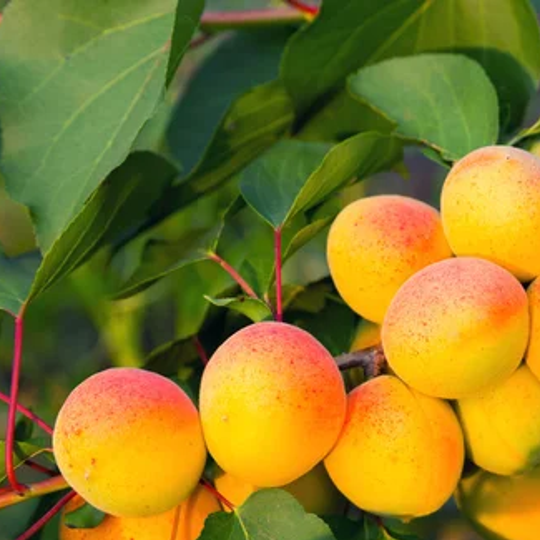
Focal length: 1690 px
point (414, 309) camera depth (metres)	0.493
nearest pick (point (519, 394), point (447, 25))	point (519, 394)
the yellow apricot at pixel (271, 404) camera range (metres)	0.482
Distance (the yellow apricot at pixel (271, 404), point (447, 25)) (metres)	0.228
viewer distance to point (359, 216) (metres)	0.540
